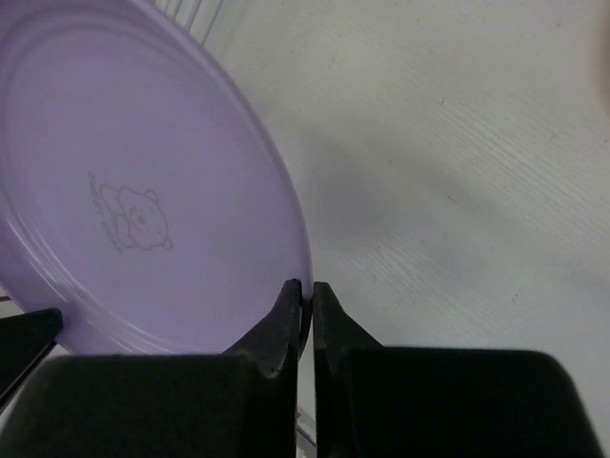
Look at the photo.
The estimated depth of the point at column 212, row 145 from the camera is 14.3cm.
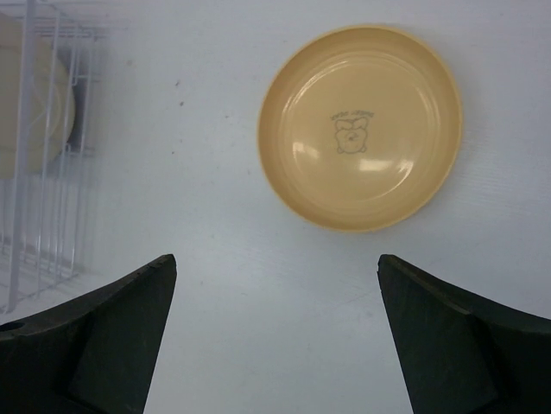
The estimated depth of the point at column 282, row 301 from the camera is 39.3cm.
